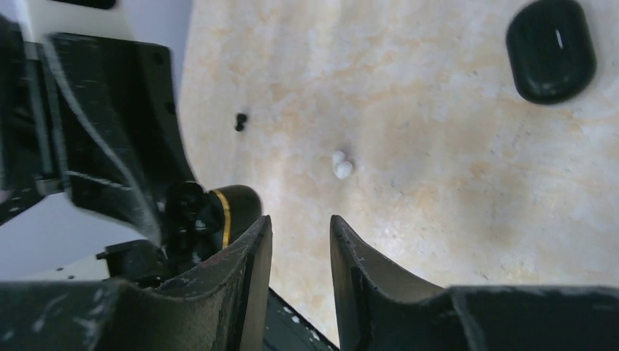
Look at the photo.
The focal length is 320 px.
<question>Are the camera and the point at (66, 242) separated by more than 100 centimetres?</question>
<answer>No.</answer>
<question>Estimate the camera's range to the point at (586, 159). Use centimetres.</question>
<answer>18.7 centimetres.</answer>
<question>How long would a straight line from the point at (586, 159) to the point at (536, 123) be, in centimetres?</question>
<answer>3.5 centimetres.</answer>
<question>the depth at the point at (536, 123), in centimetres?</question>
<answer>20.6 centimetres.</answer>
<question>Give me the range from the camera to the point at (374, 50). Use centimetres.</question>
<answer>30.0 centimetres.</answer>
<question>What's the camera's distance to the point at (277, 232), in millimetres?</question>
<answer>396 millimetres.</answer>
